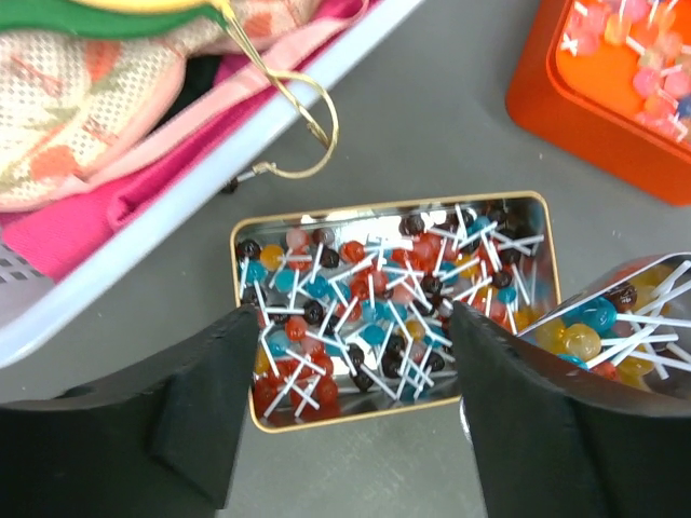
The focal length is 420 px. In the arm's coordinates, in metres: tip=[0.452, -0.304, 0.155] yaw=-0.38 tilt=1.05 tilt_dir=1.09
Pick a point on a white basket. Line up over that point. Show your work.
White basket: at (37, 307)
Where the gripper would land: (325, 321)
Gap right in the picture ≈ -0.121 m
Gap up in the picture ≈ 0.003 m
Picture right, in the arm's axes = (cos(yaw), sin(yaw)) = (cos(-0.38), sin(-0.38)) = (0.929, -0.371)
Picture up, in the arm's axes = (-sin(yaw), cos(yaw)) = (0.371, 0.929)
Move = gap right × picture right + gap up × picture up = -0.121 × (0.929, -0.371) + 0.003 × (0.371, 0.929) = (-0.111, 0.048) m
Target = tip + move = (0.452, -0.304) + (-0.111, 0.048) = (0.341, -0.256) m
Length of the move = √((-0.111)² + 0.048²) = 0.121 m
Already lined up (within 0.02 m)? 0.121 ≥ 0.02, so no
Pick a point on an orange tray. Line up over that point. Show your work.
Orange tray: at (579, 101)
Where the gripper would land: (325, 321)
Gap right in the picture ≈ 0.165 m
Gap up in the picture ≈ 0.142 m
Picture right, in the arm's axes = (cos(yaw), sin(yaw)) = (cos(-0.38), sin(-0.38)) = (0.929, -0.371)
Picture up, in the arm's axes = (-sin(yaw), cos(yaw)) = (0.371, 0.929)
Move = gap right × picture right + gap up × picture up = 0.165 × (0.929, -0.371) + 0.142 × (0.371, 0.929) = (0.206, 0.071) m
Target = tip + move = (0.452, -0.304) + (0.206, 0.071) = (0.658, -0.233) m
Length of the move = √(0.206² + 0.071²) = 0.218 m
Already lined up (within 0.02 m)? 0.218 ≥ 0.02, so no
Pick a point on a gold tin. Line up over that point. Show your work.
Gold tin: at (358, 221)
Where the gripper would land: (325, 321)
Gap right in the picture ≈ 0.023 m
Gap up in the picture ≈ 0.065 m
Picture right, in the arm's axes = (cos(yaw), sin(yaw)) = (cos(-0.38), sin(-0.38)) = (0.929, -0.371)
Picture up, in the arm's axes = (-sin(yaw), cos(yaw)) = (0.371, 0.929)
Move = gap right × picture right + gap up × picture up = 0.023 × (0.929, -0.371) + 0.065 × (0.371, 0.929) = (0.045, 0.052) m
Target = tip + move = (0.452, -0.304) + (0.045, 0.052) = (0.497, -0.252) m
Length of the move = √(0.045² + 0.052²) = 0.069 m
Already lined up (within 0.02 m)? 0.069 ≥ 0.02, so no
